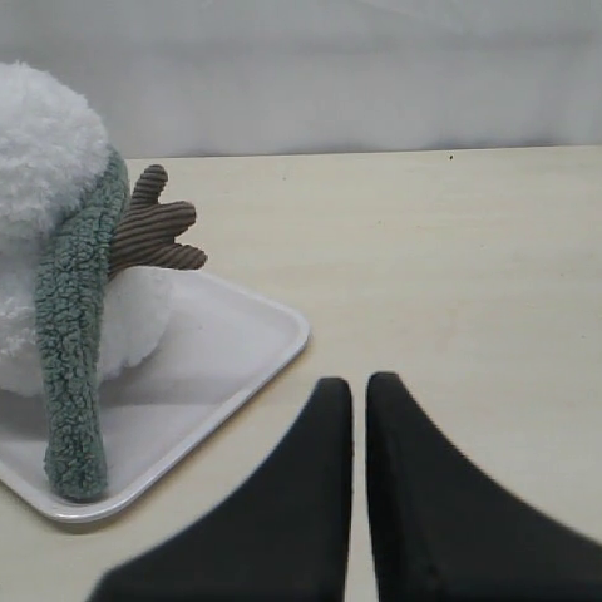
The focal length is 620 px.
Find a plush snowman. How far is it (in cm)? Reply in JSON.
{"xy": [52, 285], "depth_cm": 30.4}
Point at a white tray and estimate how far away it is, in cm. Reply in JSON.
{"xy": [230, 339], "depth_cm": 42.6}
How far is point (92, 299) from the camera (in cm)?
31.1
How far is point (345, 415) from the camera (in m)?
0.099
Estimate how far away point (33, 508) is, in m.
0.318
